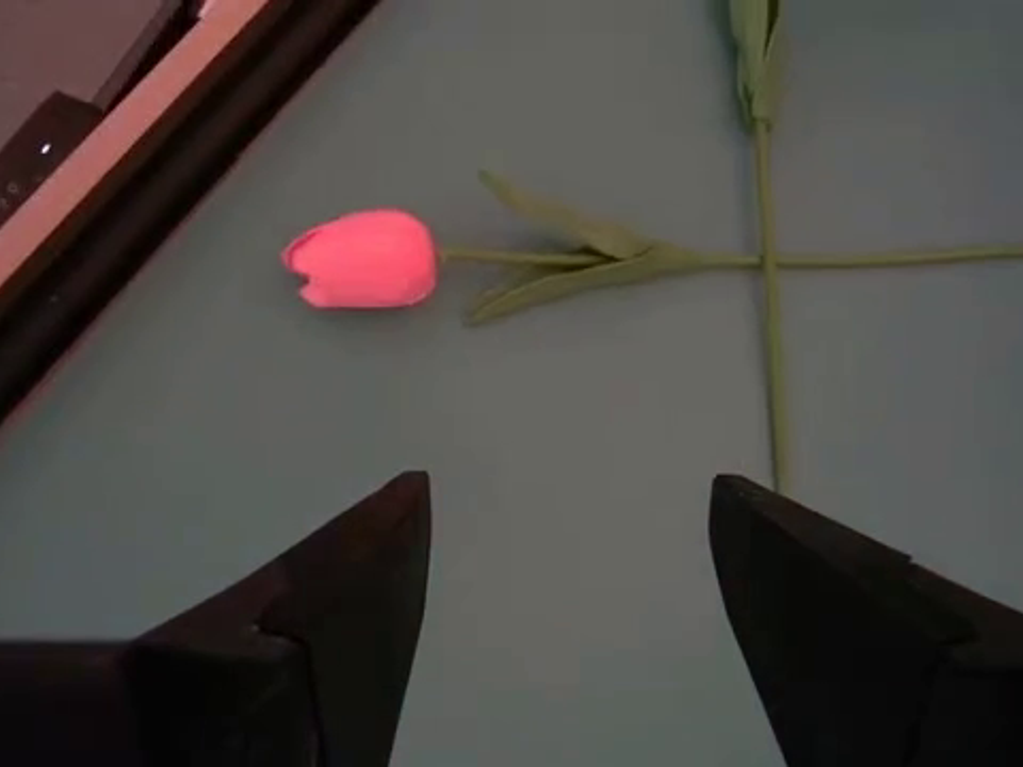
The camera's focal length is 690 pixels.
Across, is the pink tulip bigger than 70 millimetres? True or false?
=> false
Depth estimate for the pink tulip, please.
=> about 230 millimetres
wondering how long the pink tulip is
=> about 52 millimetres
